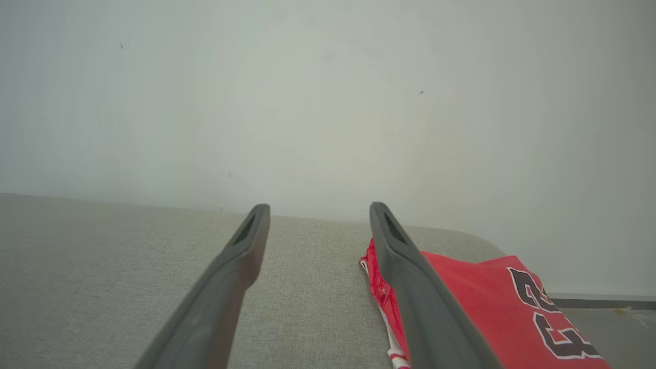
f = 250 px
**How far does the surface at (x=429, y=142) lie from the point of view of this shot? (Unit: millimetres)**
507

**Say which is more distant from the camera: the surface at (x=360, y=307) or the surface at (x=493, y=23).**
surface at (x=493, y=23)

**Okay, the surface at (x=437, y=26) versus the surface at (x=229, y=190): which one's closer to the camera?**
surface at (x=437, y=26)

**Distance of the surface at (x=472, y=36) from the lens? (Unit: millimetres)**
428

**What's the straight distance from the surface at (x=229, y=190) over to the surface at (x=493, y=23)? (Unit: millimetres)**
600

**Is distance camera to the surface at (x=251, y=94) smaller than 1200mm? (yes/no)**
yes

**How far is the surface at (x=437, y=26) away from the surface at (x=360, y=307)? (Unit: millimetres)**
474

